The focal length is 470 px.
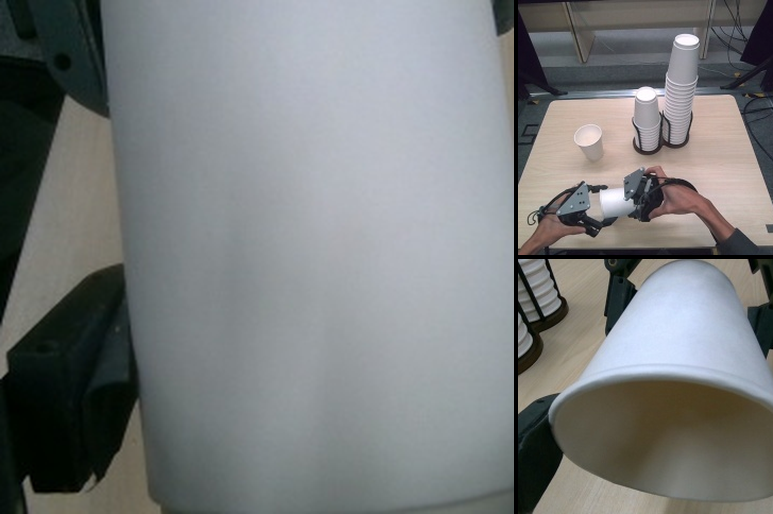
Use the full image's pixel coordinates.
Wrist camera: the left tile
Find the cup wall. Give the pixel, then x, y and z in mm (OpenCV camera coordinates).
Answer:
(317,214), at (8, -5, 61)

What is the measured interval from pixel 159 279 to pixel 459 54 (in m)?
0.055

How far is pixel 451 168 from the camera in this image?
64 mm

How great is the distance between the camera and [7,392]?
6.5 cm

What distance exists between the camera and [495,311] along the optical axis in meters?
0.066

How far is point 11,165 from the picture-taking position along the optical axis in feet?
0.903

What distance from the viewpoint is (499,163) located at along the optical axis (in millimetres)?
70

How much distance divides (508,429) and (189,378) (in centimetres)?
4.6

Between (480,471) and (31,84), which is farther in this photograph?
(31,84)

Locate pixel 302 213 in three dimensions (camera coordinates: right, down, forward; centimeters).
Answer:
(0.6, -0.6, 6.1)

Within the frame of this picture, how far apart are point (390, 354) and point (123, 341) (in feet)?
0.138

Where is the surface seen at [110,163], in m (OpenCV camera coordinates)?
(-0.059, -0.038, 0.189)

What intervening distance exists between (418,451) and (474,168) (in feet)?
0.132

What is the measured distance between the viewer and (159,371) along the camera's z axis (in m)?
0.069

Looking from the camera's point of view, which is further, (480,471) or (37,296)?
(37,296)

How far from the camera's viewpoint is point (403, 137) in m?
0.062

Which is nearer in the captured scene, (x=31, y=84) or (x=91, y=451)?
(x=91, y=451)

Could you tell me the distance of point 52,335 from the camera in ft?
0.230
